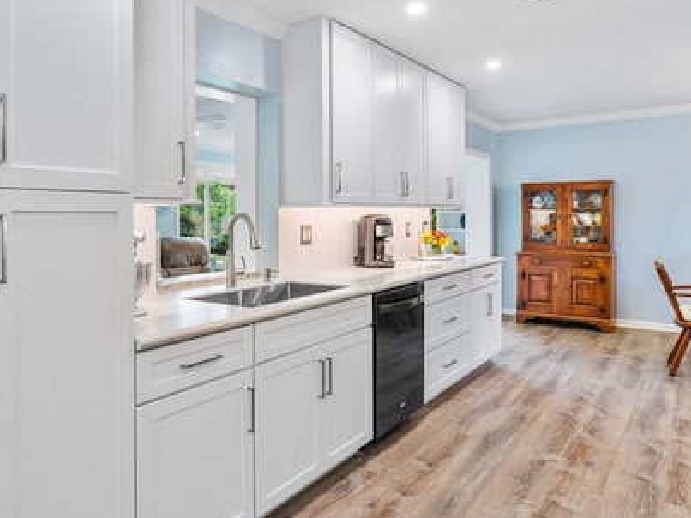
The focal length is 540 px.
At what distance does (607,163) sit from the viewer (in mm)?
6307

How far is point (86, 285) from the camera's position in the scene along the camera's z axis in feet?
4.83

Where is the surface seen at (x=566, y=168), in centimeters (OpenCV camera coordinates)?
(257, -108, 653)

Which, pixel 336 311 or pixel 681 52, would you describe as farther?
pixel 681 52

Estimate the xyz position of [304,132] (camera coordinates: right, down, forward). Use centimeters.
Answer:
(-25, -76, 318)

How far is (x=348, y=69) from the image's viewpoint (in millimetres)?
3325

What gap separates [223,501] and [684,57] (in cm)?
436

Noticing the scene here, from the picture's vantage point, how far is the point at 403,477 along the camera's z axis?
2.75 metres

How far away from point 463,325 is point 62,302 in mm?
3159

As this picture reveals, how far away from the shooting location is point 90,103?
1449 millimetres

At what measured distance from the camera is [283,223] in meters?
3.36

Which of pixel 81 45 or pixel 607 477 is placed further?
pixel 607 477

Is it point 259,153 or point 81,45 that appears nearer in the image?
point 81,45

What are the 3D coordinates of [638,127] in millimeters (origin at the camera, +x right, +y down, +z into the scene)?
(3197, -1464, 6156)

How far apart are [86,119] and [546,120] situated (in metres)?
6.14

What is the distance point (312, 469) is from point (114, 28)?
197cm

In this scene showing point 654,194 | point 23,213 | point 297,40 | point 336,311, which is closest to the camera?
point 23,213

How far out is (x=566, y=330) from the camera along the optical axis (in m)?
6.20

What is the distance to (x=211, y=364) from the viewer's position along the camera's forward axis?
190 cm

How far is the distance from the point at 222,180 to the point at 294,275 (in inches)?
29.7

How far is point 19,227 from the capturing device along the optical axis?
1.31 meters

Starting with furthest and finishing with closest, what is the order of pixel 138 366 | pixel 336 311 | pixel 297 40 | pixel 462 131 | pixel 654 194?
pixel 654 194 > pixel 462 131 > pixel 297 40 > pixel 336 311 > pixel 138 366

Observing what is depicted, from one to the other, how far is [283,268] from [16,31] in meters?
2.23
